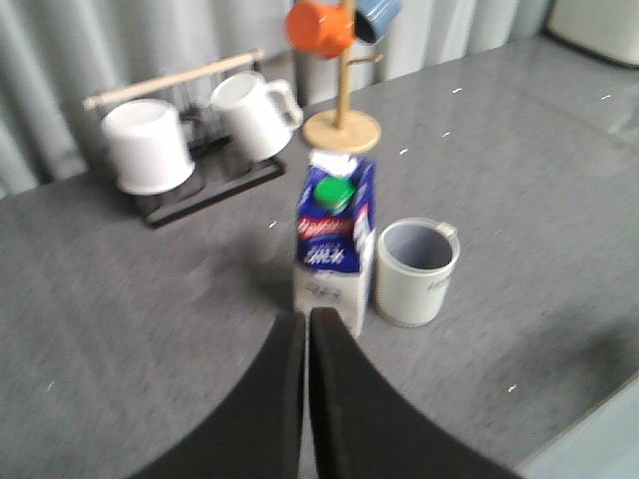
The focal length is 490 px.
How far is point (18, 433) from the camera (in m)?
0.467
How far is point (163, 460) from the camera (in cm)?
6.3
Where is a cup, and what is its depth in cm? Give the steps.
Location: (417, 248)
Endpoints: (416, 326), (419, 218)
Span in pixels = √((419 - 416)² + (326 - 218)²) = 108 px
Real span ≈ 12.1 cm
Distance from the camera = focal length × real span / span in pixels = 490 × 12.1 / 108 = 54.9 cm
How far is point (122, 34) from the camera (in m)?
0.694
